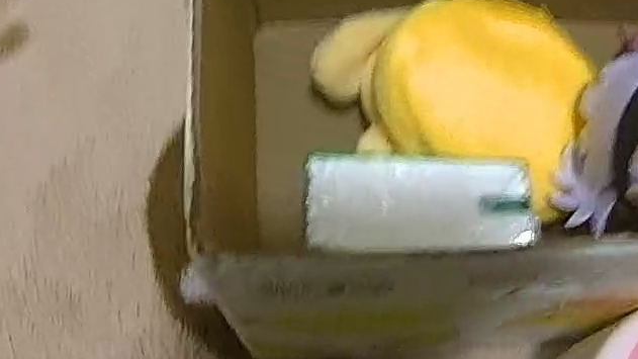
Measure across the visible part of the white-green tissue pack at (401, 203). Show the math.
True span ~ 5.3 cm
Edges: (305, 203), (529, 203)
Span in the image = 529 - 305 = 224 px
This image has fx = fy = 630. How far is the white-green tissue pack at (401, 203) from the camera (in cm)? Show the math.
Depth = focal length * true span / span in the image = 630 * 5.3 / 224 = 14.9 cm
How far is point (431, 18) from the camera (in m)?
0.194
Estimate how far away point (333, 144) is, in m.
0.232
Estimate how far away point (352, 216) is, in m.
0.142
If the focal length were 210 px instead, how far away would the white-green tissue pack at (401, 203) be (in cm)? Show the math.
Depth = focal length * true span / span in the image = 210 * 5.3 / 224 = 5.0 cm
